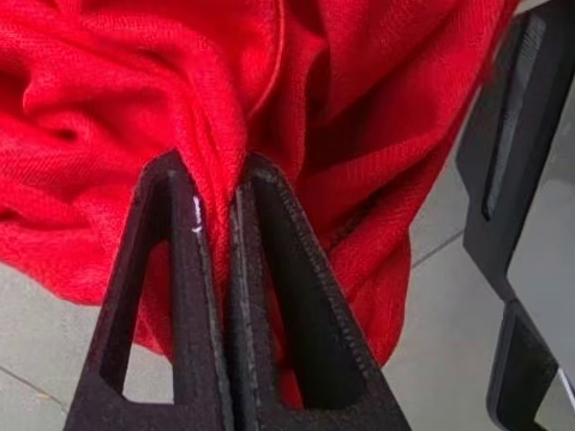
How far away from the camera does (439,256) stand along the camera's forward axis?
0.75 meters

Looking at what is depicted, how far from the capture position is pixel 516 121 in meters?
0.41

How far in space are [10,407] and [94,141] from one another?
2.501 feet

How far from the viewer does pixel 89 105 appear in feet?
0.47

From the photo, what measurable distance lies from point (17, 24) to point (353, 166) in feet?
0.22

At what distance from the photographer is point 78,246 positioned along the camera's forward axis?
160mm

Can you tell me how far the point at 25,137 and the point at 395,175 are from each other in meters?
0.07

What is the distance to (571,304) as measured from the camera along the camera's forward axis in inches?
18.73

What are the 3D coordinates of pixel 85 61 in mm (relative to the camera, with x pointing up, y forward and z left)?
(27, 135, 36)

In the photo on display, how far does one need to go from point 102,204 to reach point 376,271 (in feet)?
0.18

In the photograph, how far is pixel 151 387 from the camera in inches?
33.03

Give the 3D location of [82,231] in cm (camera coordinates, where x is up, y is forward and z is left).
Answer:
(-0.3, 16.0, 4.4)

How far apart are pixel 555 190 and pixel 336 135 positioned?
0.29 metres

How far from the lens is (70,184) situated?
0.15 metres

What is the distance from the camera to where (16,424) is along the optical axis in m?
0.84

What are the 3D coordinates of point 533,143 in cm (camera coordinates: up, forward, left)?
(3.4, 39.6, -11.2)

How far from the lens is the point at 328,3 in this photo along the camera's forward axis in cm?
13.4
